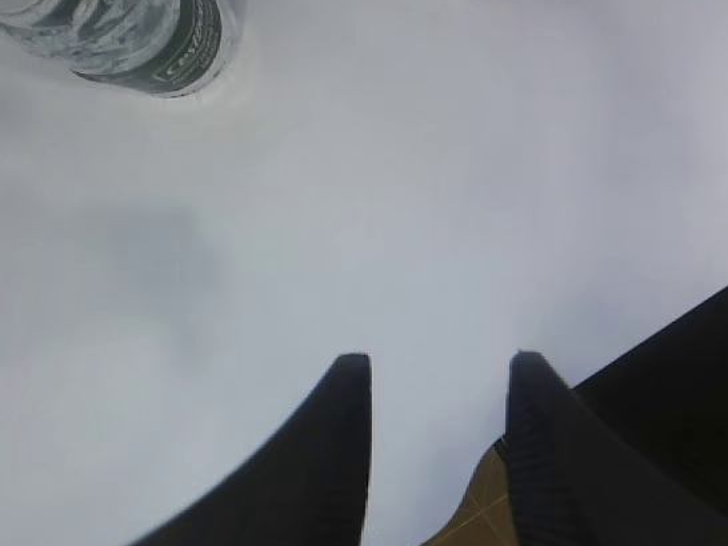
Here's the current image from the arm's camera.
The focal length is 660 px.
- What planar nudge makes the fingers point straight at the bottle located at [102, 2] (centimetres)?
- Just 10.8 centimeters left and 6.4 centimeters up.
- find the forward offset of the bottle located at [102, 2] from the fingertips along the tool axis
Measure in centimetres.
- Close to 12.3 centimeters.
